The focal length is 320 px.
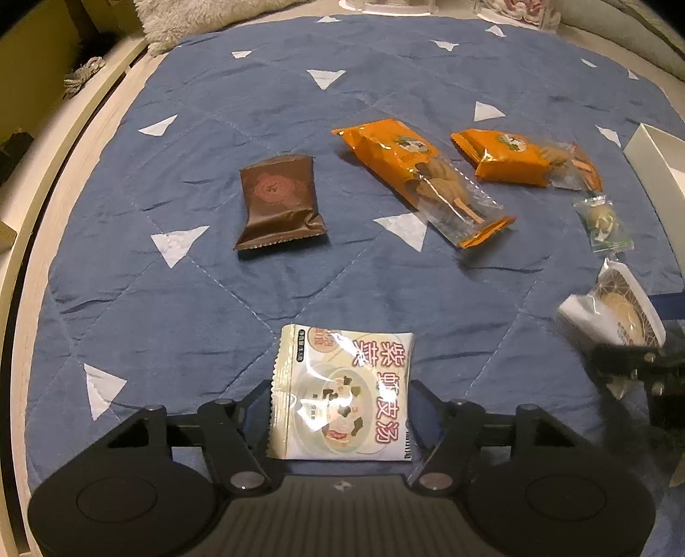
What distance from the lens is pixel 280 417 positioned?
13.8 centimetres

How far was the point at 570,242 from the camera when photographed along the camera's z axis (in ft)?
0.655

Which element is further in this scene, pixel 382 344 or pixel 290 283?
pixel 290 283

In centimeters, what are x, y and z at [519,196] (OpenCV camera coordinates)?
(14.4, -9.4, 21.6)

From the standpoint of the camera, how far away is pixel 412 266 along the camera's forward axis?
19.3 centimetres

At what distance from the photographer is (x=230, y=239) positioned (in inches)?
7.74

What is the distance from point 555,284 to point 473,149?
0.407 feet

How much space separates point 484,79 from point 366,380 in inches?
14.15

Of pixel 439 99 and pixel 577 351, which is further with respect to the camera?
pixel 439 99

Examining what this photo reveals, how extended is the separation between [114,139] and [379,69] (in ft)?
0.995

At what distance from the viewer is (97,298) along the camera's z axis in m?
0.177

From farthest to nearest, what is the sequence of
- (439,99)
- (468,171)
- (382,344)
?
(439,99) → (468,171) → (382,344)

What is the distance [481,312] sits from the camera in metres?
0.182

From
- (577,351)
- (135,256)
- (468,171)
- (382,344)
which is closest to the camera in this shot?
(382,344)

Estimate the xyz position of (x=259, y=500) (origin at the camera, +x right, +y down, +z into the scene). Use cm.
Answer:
(-1.6, 3.7, 5.4)

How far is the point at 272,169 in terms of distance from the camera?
21.0 cm

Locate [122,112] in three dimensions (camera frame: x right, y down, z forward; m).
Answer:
(-0.279, -0.255, 0.273)

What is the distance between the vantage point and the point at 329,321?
178mm

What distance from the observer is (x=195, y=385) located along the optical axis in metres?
0.160

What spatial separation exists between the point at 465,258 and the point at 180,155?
245 millimetres

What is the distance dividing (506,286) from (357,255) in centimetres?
10.0

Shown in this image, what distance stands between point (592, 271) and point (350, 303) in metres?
0.191

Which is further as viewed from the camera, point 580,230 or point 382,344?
point 580,230
